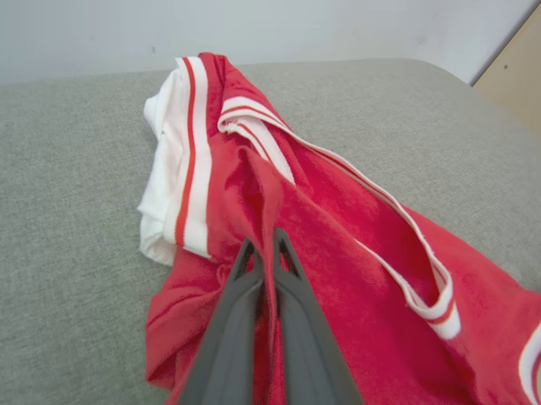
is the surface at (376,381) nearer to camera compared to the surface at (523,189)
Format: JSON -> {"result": true}
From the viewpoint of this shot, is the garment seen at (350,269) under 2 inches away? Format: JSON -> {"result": false}
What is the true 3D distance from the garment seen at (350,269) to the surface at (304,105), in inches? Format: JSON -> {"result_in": 7.2}
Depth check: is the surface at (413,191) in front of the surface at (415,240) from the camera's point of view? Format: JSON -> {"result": false}
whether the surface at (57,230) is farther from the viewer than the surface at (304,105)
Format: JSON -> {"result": false}
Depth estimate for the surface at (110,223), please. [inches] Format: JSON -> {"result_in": 5.7}
